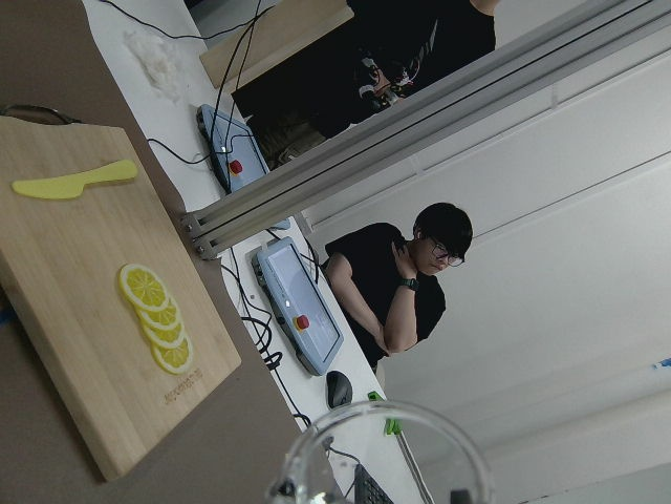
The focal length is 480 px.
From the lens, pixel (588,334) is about 2.5 meters away.
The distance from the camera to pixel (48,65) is 0.6 meters.
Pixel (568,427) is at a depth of 2.3 meters.
